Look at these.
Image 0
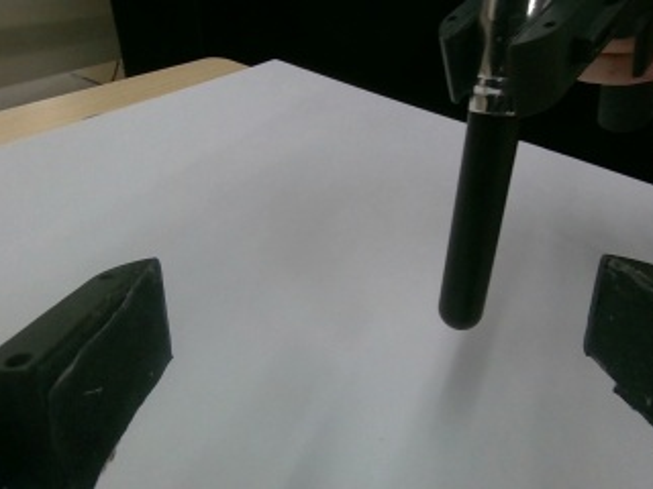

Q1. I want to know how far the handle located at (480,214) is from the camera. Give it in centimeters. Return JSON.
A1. {"estimate_cm": 14.2}

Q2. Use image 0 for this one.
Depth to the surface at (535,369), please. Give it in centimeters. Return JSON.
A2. {"estimate_cm": 24.0}

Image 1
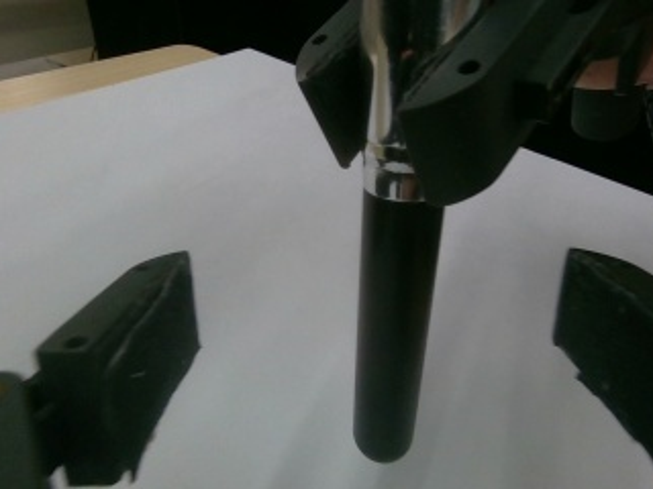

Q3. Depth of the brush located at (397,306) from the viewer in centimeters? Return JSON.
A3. {"estimate_cm": 9.0}

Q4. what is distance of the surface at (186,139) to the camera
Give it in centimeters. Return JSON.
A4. {"estimate_cm": 34.9}

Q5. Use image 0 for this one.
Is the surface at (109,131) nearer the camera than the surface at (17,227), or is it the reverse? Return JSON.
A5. {"estimate": "surface at (17,227)"}

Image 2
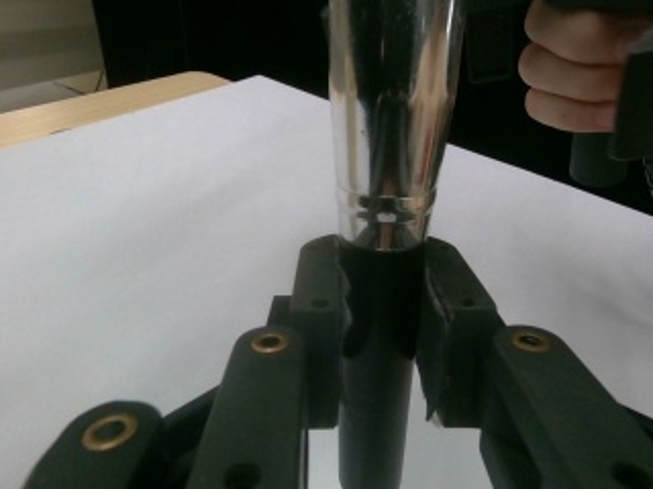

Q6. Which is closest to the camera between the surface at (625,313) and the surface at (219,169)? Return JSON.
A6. {"estimate": "surface at (625,313)"}

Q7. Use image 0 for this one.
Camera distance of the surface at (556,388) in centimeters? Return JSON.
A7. {"estimate_cm": 23.2}

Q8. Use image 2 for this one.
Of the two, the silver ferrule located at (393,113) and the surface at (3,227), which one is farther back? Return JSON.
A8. {"estimate": "surface at (3,227)"}

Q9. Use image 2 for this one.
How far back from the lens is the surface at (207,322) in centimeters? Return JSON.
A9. {"estimate_cm": 23.3}

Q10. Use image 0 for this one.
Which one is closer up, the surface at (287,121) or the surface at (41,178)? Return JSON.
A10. {"estimate": "surface at (41,178)"}

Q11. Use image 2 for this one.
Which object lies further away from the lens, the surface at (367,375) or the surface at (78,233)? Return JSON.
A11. {"estimate": "surface at (78,233)"}

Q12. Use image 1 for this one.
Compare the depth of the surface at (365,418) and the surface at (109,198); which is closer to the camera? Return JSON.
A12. {"estimate": "surface at (365,418)"}

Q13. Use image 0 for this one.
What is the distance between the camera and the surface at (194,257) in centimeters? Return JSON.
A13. {"estimate_cm": 27.1}

